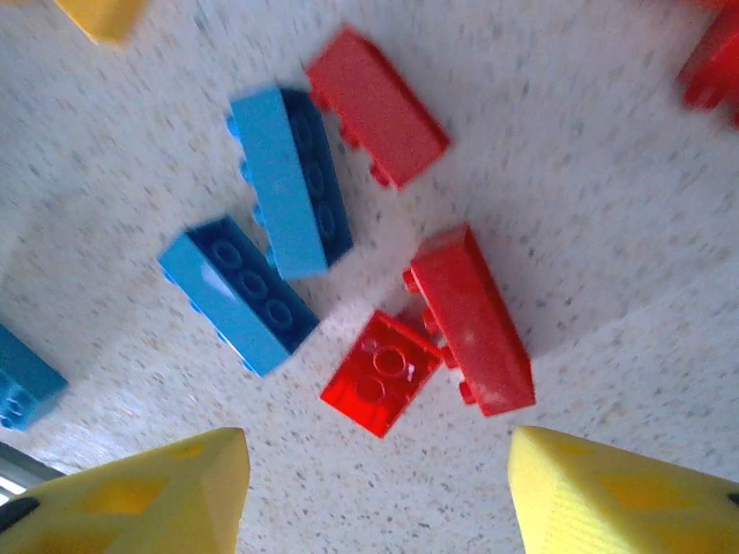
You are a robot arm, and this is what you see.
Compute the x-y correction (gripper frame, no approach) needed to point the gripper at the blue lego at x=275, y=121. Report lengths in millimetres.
Left 33 mm, then up 54 mm
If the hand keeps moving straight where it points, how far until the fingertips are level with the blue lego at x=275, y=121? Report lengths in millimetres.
85 mm
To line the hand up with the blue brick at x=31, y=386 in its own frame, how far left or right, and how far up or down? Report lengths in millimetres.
Left 188 mm, then down 87 mm
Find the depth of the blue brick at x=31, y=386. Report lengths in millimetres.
245 mm
